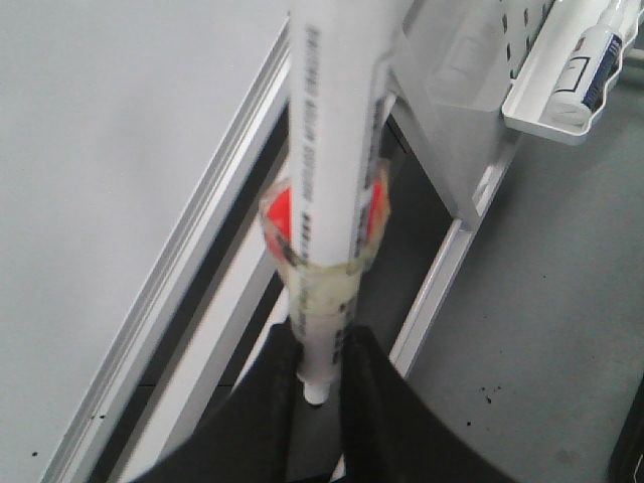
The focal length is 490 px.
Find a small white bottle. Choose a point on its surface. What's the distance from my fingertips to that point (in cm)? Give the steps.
Where the fingertips would meet: at (320, 362), depth ≈ 11.6 cm
Small white bottle: at (578, 95), depth ≈ 47.4 cm
Forward = object depth - fingertip depth = 47.4 - 11.6 = 35.8 cm
Right of the fingertips ≈ 24.2 cm
Down from the fingertips ≈ -15.2 cm
Distance = sqrt(forward^2 + right^2 + down^2) = sqrt(35.8^2 + 24.2^2 + (-15.2)^2) = 45.8 cm
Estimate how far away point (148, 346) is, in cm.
20.0
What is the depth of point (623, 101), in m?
0.931
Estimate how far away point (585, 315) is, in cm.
84.5
